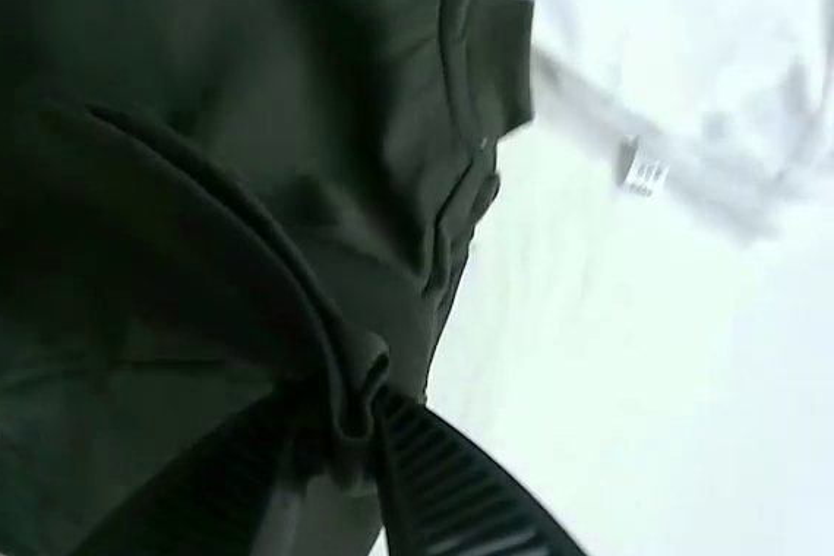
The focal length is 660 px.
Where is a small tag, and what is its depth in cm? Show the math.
Location: (647, 174)
Opposite edges: (640, 195), (650, 156)
Size in pixels = sqrt((650 - 640)^2 + (195 - 156)^2) = 40 px
True size: about 1.4 cm
Depth = focal length * true size / size in pixels = 660 * 1.4 / 40 = 23.1 cm
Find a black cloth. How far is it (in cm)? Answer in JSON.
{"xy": [280, 166], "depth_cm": 19.5}
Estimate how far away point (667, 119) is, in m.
0.235
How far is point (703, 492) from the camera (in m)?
0.246
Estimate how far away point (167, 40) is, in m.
0.187
